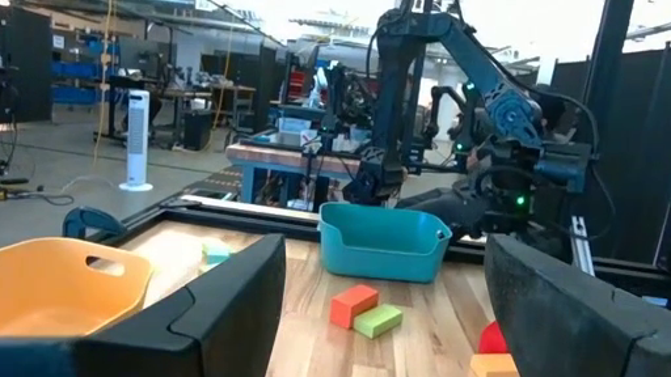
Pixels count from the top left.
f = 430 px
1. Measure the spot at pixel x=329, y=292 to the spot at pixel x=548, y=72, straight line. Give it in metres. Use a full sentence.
The spot at pixel x=329, y=292 and the spot at pixel x=548, y=72 sit about 3.652 metres from each other.
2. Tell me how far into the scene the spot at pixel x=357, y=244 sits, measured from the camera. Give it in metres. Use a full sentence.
The camera sees the spot at pixel x=357, y=244 at a depth of 0.743 metres.
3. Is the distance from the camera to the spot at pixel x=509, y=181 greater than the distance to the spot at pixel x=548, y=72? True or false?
False.
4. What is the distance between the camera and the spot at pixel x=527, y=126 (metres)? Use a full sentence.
From where the picture was taken, the spot at pixel x=527, y=126 is about 0.575 metres away.
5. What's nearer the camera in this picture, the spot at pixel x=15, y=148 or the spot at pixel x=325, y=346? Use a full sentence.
Of the spot at pixel x=15, y=148 and the spot at pixel x=325, y=346, nearest the camera position is the spot at pixel x=325, y=346.
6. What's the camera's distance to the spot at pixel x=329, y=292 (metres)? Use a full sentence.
From where the picture was taken, the spot at pixel x=329, y=292 is about 0.585 metres away.
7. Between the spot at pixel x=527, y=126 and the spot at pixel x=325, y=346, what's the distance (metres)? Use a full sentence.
The spot at pixel x=527, y=126 and the spot at pixel x=325, y=346 are 0.393 metres apart.
